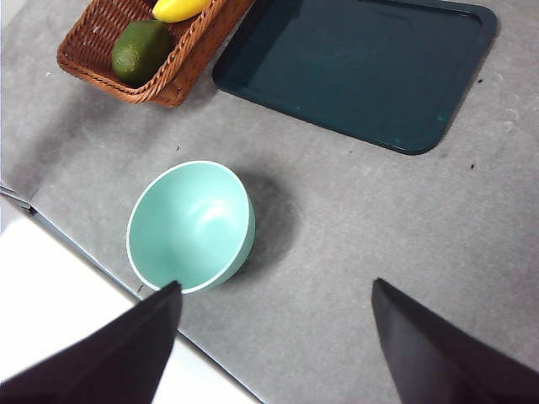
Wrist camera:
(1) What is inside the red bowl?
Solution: The bowl is mint green, and it's empty
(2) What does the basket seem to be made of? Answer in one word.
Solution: Wicker
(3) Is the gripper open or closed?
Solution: It's open
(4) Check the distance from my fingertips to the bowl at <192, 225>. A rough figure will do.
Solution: about 27 cm
